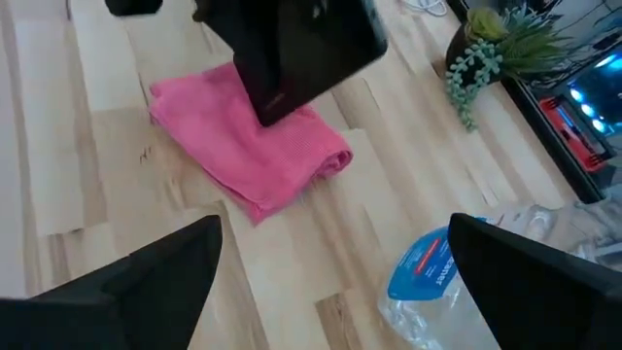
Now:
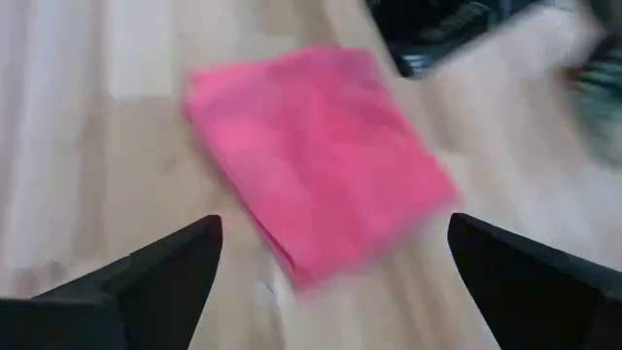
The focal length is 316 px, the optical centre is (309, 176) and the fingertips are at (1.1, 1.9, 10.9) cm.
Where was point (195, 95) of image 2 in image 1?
[158, 104]
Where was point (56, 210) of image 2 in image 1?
[67, 195]
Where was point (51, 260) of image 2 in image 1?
[72, 228]
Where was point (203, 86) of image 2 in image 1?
[162, 94]
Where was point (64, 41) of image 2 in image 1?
[47, 73]
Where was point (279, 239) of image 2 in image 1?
[235, 191]
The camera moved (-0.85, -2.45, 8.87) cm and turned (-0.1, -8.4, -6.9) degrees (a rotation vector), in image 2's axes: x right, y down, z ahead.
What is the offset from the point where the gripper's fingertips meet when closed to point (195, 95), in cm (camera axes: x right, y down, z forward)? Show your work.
In image 1: (158, 104)
Lens distortion: small
Without the rotation = (158, 104) rotated by (0.1, 8.4, 6.9) degrees = (220, 93)
Disparity in x = 220 - 195 = 25 px
Pixels from centre = 220 - 309 = -89 px
Depth = (focal length * move right - pixels from centre * move ahead) / disparity = (316 * (-0.85) - (-89) * 8.87) / 25 = (-268.6 - (-789.43)) / 25 = 520.83 / 25 = 20.8 cm
Right of the camera = (x - centre x) * depth / focal length = (195 - 309) * 20.8 / 316 = -7.5 cm
Down from the camera = (y - centre y) * depth / focal length = (95 - 176) * 20.8 / 316 = -5.3 cm
Offset = (right, down, depth) - fingertips = (-7.5, -5.3, 20.8) - (1.1, 1.9, 10.9) = (-8.6, -7.2, 9.9) cm
Between the fingers? no
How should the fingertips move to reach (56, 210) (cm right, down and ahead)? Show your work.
In image 1: (67, 195)
Lens distortion: small
Without the rotation = (67, 195) rotated by (0.1, 8.4, 6.9) degrees = (133, 169)
Disparity in x = 133 - 56 = 77 px
Pixels from centre = 133 - 309 = -176 px
Depth = (focal length * move right - pixels from centre * move ahead) / disparity = (316 * (-0.85) - (-176) * 8.87) / 77 = (-268.6 - (-1561.12)) / 77 = 1292.52 / 77 = 16.8 cm
Right of the camera ~ -13.6 cm
Down from the camera ~ 1.9 cm
Offset = (right, down, depth) - fingertips = (-13.6, 1.9, 16.8) - (1.1, 1.9, 10.9) = (-14.7, 0.0, 5.9) cm
Between the fingers? no
